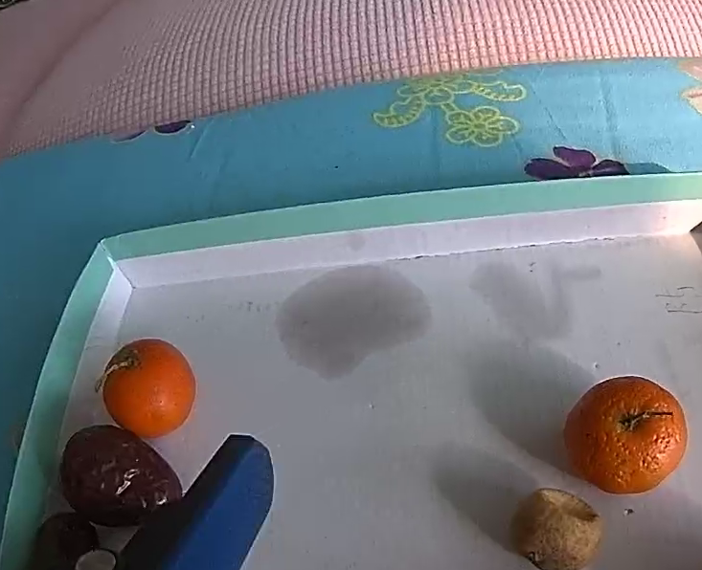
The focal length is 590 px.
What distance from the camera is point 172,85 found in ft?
1.327

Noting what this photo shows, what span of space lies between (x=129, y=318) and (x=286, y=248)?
81 millimetres

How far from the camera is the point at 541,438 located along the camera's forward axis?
0.586ft

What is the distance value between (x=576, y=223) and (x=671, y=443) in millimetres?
107

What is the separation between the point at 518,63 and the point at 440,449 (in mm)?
275

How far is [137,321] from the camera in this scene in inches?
9.88

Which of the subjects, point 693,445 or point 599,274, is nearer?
point 693,445

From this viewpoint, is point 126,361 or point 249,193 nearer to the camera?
point 126,361

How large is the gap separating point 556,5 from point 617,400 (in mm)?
329

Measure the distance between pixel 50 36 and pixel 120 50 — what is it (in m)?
0.262

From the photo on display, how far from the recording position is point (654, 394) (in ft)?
0.490

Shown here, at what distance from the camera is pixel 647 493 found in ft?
0.514

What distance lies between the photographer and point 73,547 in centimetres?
16.5

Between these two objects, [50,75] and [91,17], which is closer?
[50,75]

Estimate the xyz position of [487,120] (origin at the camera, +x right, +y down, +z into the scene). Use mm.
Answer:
(69, -85, 290)

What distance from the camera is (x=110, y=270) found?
250 mm

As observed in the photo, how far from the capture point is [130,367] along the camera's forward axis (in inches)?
7.74

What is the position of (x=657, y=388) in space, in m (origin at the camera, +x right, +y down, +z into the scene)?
(0.087, 0.031, 0.151)

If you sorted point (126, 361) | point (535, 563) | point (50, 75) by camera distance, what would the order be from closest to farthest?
point (535, 563)
point (126, 361)
point (50, 75)

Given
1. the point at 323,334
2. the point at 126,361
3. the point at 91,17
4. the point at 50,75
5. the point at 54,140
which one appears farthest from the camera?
the point at 91,17

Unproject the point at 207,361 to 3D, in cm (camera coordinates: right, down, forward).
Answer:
(-5.8, 3.0, 22.9)

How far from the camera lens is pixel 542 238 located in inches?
8.99

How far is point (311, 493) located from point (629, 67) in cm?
28.9
